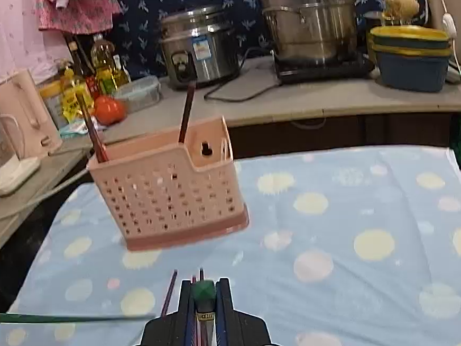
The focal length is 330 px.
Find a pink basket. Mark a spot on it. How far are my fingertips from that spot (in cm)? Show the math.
Where the fingertips would meet: pixel (209, 301), depth ≈ 12.9 cm
Pink basket: pixel (167, 192), depth ≈ 42.3 cm
Ahead = object depth − fingertip depth = 42.3 − 12.9 = 29.4 cm
Right of the fingertips ≈ -5.2 cm
Down from the fingertips ≈ -6.0 cm
Straight-line distance = √(ahead² + right² + down²) = √(29.4² + (-5.2)² + (-6.0)²) = 30.5 cm
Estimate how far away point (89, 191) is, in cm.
69.0
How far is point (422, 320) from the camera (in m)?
0.261
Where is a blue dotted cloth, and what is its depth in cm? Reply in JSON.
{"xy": [369, 260], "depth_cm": 34.5}
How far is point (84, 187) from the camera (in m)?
0.707
